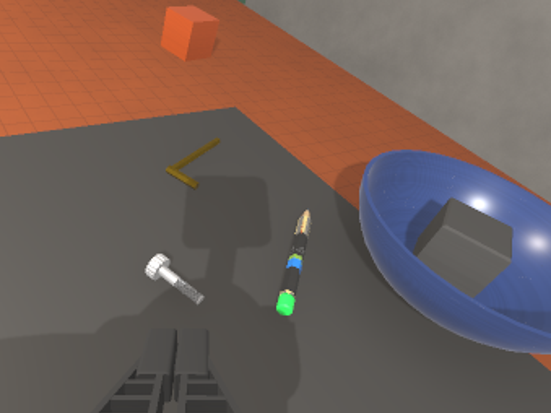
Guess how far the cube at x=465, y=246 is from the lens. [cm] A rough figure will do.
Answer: 29 cm
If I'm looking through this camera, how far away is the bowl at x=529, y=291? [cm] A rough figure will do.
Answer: 32 cm
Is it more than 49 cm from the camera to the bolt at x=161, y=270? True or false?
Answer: False
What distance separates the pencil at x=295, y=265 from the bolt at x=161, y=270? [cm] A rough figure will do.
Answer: 8 cm
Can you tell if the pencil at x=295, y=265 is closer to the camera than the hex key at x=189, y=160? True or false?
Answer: True
